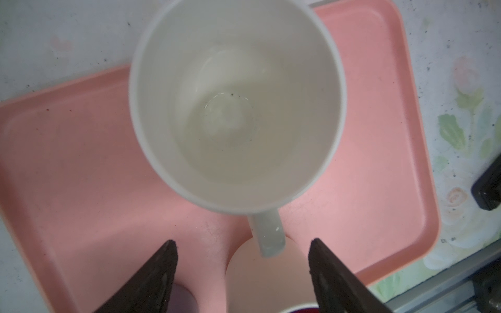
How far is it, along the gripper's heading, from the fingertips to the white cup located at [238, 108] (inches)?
3.9 in
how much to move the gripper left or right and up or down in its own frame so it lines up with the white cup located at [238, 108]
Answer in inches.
0.1 in left, 1.9 in up
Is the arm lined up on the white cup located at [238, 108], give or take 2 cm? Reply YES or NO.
NO
